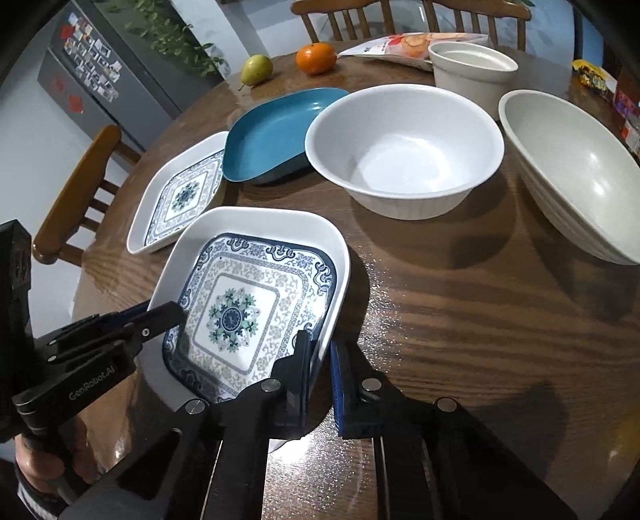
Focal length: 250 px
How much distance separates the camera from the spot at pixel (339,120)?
roughly 148 mm
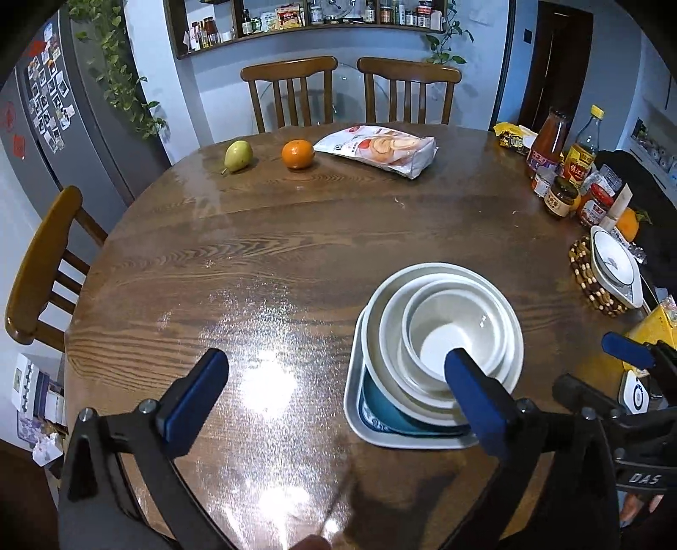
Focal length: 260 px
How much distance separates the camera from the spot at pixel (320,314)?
roughly 281 mm
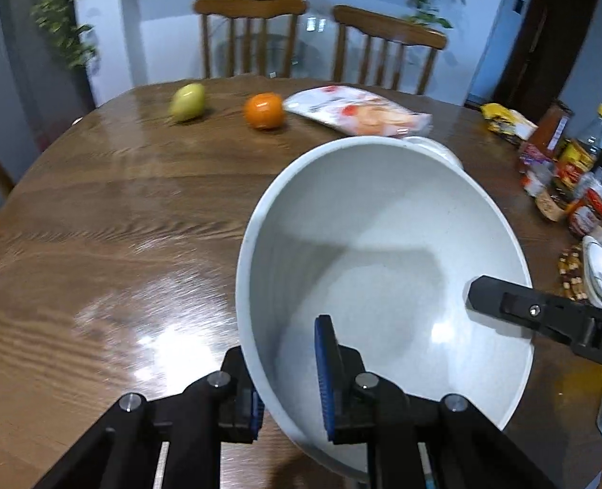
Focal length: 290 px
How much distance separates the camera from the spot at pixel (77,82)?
roughly 897 mm
